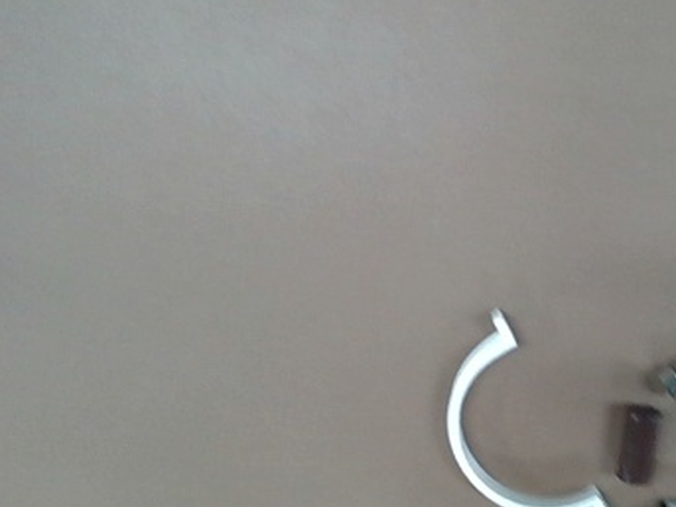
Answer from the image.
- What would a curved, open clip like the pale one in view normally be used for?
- Holding something round, like a pipe
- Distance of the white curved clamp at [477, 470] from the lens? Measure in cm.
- 62.5 cm
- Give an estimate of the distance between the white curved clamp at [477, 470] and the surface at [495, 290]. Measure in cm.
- 15.2 cm
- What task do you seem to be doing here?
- I seem to be looking over small parts on a flat surface, perhaps to pick one up, though no grasp is visible.
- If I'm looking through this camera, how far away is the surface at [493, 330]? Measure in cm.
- 62.4 cm
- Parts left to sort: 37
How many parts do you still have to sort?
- 37 parts
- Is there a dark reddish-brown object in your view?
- Yes, there is a dark reddish-brown object near the right edge.
